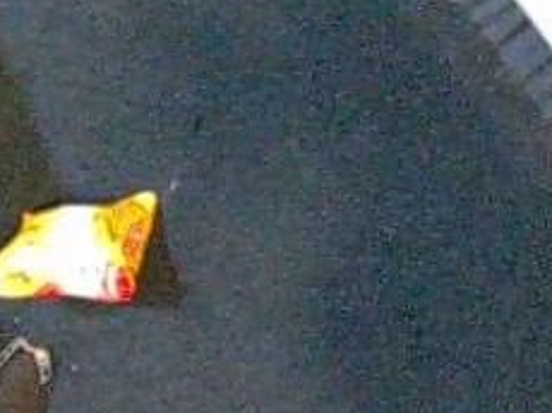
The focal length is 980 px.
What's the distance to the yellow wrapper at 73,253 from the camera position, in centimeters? 65 cm.
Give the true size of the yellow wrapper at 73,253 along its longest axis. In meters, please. 0.10 m.
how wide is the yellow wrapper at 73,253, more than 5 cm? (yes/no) Yes.
